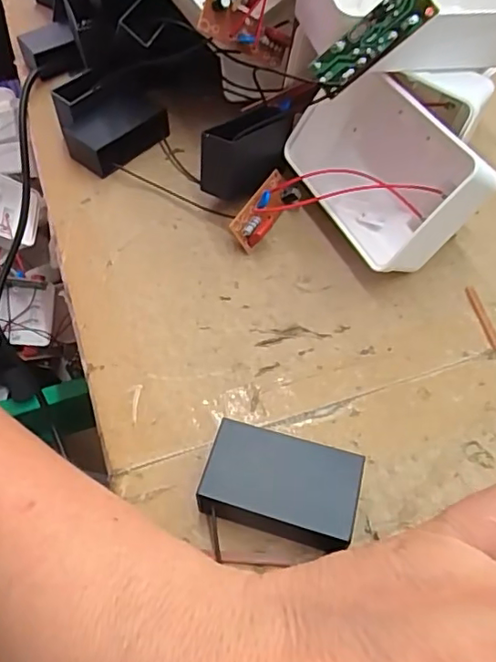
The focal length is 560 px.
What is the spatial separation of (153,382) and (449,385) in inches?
4.44

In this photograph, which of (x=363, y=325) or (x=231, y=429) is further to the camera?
(x=363, y=325)

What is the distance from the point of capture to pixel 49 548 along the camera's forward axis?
0.448 feet

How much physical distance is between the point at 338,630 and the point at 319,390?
111 mm

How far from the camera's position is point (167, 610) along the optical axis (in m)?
0.13

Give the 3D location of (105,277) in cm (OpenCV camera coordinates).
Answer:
(-6.5, -2.4, 25.1)

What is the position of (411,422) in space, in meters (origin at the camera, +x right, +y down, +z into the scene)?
(0.059, 0.033, 0.211)

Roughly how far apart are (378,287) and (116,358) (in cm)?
11.6

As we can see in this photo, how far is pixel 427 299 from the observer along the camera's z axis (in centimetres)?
24.4

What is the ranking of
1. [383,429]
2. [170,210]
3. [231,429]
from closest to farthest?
[231,429], [383,429], [170,210]

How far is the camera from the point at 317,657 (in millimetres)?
111

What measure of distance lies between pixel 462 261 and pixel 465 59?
83 mm

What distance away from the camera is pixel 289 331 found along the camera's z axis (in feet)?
0.77

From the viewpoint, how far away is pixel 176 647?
0.12 m

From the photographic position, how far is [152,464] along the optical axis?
0.661ft

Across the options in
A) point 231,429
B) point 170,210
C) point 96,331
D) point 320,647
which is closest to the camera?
point 320,647

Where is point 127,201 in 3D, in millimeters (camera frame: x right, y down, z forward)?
(-61, -65, 279)

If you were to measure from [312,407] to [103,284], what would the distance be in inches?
4.24

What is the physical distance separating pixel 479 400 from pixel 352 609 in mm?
121

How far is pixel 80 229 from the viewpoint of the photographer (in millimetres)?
268

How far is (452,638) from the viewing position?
0.353ft

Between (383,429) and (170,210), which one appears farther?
(170,210)

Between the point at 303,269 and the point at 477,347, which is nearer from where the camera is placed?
the point at 477,347
